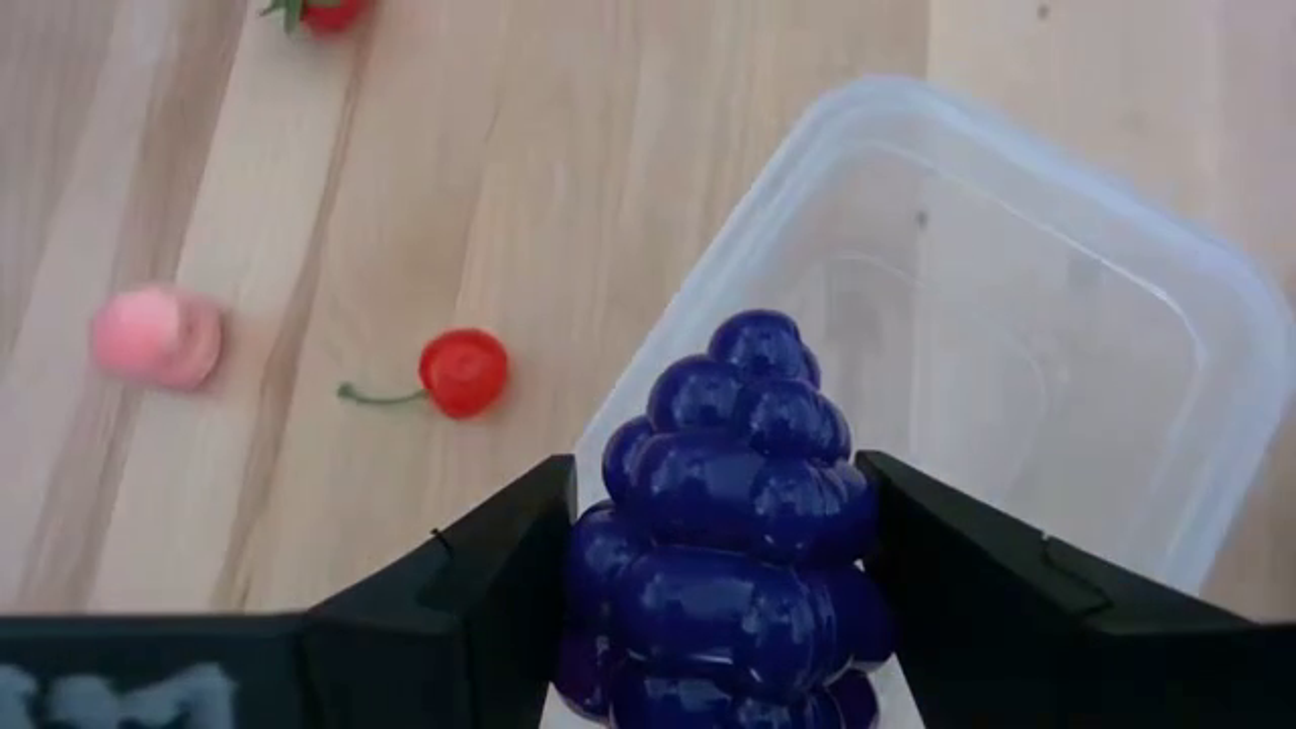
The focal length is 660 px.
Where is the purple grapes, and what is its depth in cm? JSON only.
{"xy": [723, 529], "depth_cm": 8.0}
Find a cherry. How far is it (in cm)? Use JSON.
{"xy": [464, 373], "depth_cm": 18.2}
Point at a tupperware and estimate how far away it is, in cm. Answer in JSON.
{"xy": [1054, 304], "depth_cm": 19.9}
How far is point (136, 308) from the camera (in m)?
0.182
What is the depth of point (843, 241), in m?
0.204
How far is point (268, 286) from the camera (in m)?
0.209
